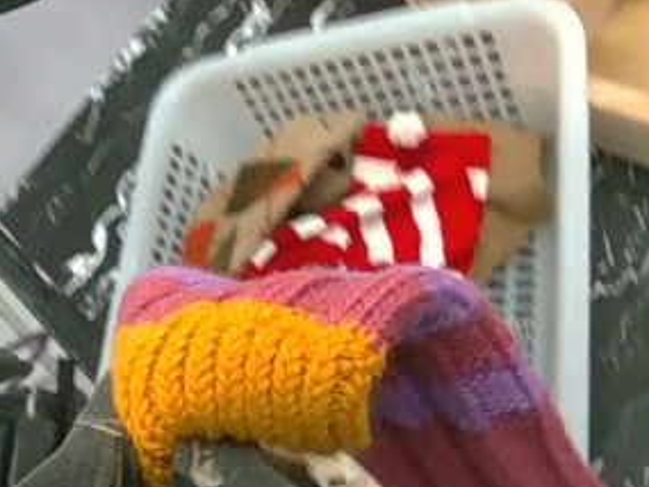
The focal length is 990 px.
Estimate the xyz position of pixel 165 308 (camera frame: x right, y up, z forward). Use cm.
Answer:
(-2.0, -0.8, 11.9)

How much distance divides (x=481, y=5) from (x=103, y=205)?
345mm

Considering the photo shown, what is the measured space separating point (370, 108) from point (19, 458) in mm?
291

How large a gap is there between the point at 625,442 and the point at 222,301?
0.46 metres

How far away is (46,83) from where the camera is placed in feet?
2.69

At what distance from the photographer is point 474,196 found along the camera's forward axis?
22.28 inches

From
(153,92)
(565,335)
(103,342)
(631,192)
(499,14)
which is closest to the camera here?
(565,335)

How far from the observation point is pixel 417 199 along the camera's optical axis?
56.0cm

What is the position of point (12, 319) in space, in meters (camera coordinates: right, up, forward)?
(-0.244, -0.060, 0.750)

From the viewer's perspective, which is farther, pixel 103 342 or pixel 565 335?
pixel 103 342

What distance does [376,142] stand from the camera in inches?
22.98

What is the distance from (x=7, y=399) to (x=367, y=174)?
0.24 m

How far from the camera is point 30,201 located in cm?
79.3

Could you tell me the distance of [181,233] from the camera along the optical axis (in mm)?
607

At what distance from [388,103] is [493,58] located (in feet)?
0.23

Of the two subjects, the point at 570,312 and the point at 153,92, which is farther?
the point at 153,92

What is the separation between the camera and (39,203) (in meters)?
0.79

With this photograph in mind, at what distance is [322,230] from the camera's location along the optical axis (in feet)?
1.76

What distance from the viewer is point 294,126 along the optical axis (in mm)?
590

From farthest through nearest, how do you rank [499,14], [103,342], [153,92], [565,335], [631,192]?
1. [153,92]
2. [103,342]
3. [631,192]
4. [499,14]
5. [565,335]

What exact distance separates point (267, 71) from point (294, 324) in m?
0.51

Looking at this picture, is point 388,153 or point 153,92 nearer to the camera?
point 388,153

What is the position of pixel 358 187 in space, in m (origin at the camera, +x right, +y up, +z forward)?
(0.018, 0.032, 0.584)
